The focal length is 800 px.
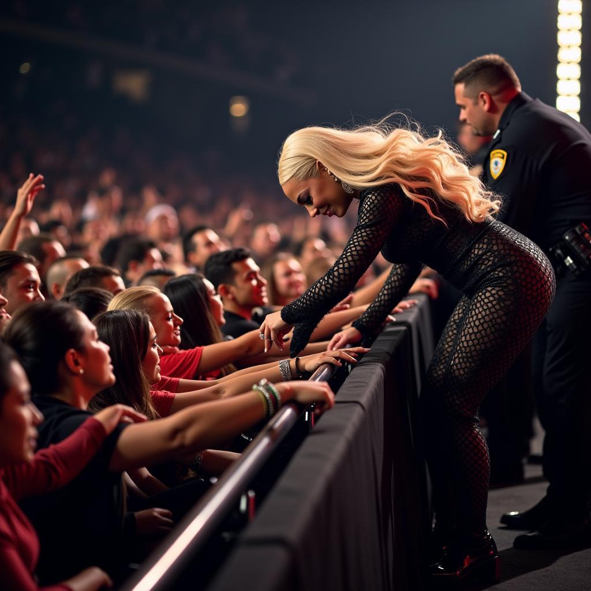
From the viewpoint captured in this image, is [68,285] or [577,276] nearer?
[577,276]

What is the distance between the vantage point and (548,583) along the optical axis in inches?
105

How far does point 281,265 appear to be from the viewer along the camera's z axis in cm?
506

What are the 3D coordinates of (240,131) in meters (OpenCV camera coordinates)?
(-1.19, -3.57, 17.41)

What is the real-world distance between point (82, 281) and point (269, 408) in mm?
2155

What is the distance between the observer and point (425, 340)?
4.16m

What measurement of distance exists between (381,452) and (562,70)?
228 inches

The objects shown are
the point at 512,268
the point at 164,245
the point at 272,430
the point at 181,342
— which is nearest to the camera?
the point at 272,430

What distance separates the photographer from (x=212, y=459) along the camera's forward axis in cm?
269

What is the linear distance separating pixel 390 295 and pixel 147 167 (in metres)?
12.9

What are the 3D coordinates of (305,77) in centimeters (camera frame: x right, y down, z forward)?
(21, -472, 1733)

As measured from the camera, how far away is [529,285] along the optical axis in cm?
252

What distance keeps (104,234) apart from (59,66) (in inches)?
322

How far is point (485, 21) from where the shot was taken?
13328 mm

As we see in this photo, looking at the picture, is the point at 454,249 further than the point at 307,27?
No

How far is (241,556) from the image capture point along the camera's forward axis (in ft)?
3.56

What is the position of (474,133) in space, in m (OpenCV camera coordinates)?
(0.83, -0.76, 3.73)

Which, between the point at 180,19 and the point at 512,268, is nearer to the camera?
the point at 512,268

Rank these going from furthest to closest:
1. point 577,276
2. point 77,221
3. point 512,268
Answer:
1. point 77,221
2. point 577,276
3. point 512,268

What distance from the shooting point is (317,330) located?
3828 millimetres

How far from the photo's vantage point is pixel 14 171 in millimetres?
11648

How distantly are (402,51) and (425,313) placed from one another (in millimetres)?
12017

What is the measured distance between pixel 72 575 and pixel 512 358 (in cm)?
150
